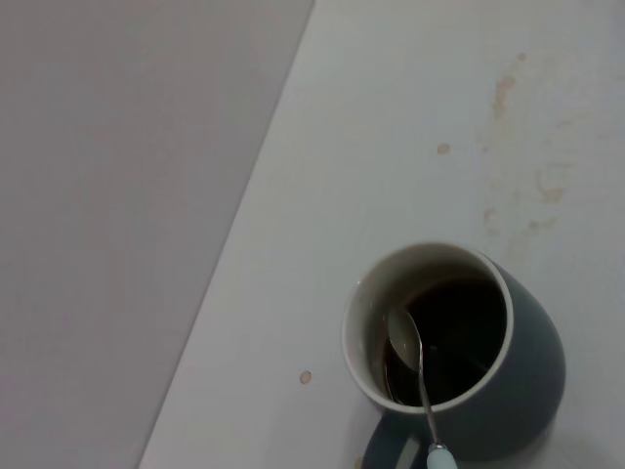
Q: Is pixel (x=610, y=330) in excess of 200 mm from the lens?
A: yes
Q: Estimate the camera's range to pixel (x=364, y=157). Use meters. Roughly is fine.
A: 0.44 m
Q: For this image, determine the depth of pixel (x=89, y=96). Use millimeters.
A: 373 mm
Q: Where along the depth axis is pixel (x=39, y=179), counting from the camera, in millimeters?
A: 349 mm
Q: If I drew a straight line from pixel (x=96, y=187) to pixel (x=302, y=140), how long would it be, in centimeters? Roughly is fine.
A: 18 cm
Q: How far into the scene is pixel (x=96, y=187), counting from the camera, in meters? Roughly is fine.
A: 0.38 m
